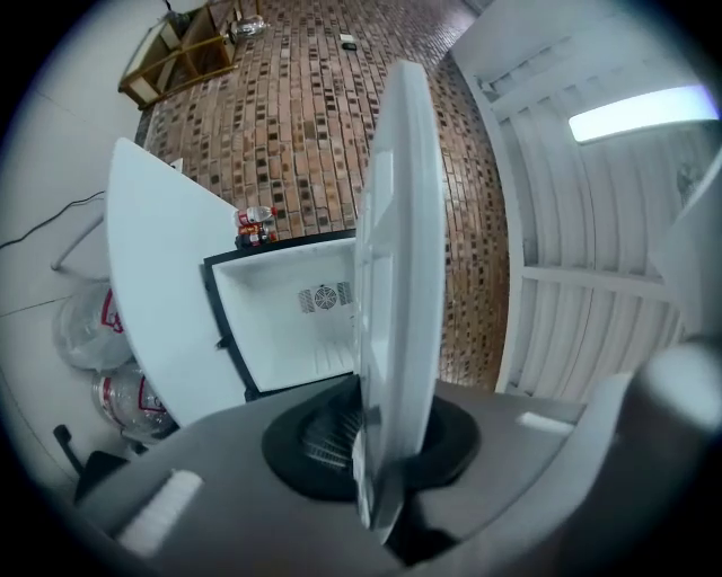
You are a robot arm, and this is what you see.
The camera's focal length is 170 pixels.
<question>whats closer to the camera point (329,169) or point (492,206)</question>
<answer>point (329,169)</answer>
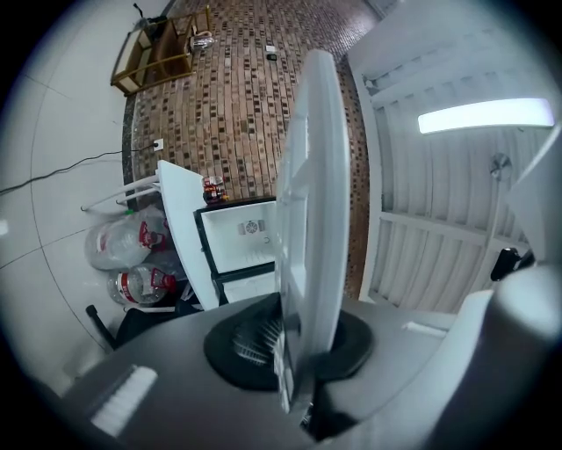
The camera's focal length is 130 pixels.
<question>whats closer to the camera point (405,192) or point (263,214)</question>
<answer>point (263,214)</answer>
